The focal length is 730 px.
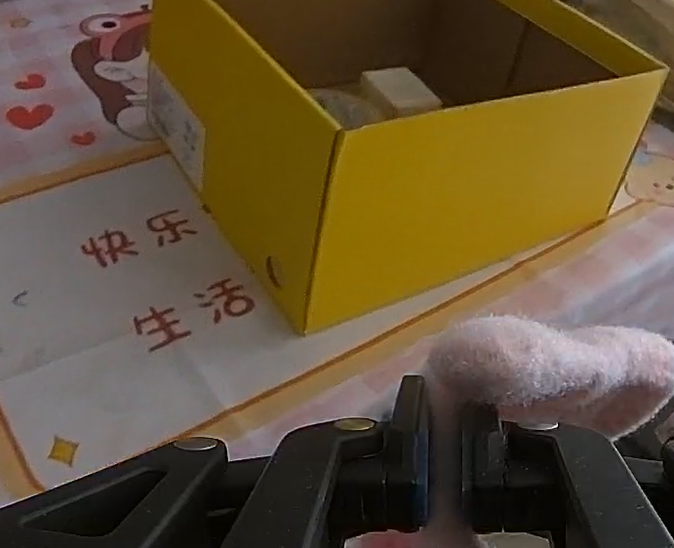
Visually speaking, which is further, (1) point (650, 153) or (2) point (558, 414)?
(1) point (650, 153)

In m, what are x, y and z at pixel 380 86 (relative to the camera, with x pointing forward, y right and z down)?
(0.485, 0.028, -0.127)

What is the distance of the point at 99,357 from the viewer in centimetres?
32.1

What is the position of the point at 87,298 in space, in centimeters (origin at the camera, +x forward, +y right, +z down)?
(34.5, -12.3, 1.4)

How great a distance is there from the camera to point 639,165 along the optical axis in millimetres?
527

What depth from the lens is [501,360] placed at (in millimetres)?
117

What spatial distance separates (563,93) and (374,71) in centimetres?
19.2

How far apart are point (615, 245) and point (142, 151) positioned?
1.001 feet

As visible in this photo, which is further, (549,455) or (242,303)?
(242,303)

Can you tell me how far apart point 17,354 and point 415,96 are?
308mm

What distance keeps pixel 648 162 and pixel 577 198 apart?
6.37 inches

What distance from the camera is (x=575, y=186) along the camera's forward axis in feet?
1.334

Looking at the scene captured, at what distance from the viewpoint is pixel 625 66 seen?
40.5 centimetres

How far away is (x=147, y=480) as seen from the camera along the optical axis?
0.090 m

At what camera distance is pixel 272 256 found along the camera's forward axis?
0.351m

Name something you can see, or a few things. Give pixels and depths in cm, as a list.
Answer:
- pink glove (554, 365): 12.0 cm

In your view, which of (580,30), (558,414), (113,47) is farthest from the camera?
(113,47)

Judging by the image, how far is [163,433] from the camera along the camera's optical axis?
29.8 centimetres
